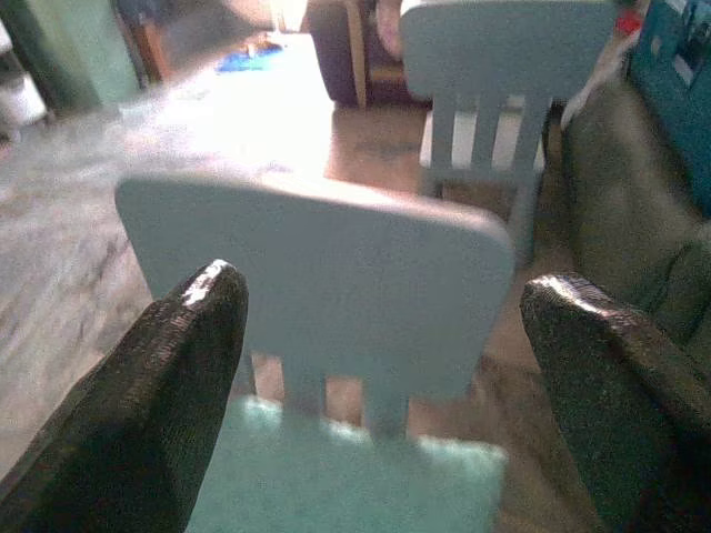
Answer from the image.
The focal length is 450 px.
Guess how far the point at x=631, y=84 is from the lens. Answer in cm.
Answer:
94.4cm
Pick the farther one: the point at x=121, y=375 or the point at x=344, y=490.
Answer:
The point at x=344, y=490
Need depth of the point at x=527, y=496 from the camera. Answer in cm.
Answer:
79.4cm
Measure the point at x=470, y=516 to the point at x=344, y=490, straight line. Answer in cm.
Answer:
10.6cm
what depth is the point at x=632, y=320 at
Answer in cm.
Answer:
7.3cm
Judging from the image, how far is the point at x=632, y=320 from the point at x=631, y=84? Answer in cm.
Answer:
107.9cm
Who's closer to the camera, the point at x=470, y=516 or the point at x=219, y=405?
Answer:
The point at x=219, y=405
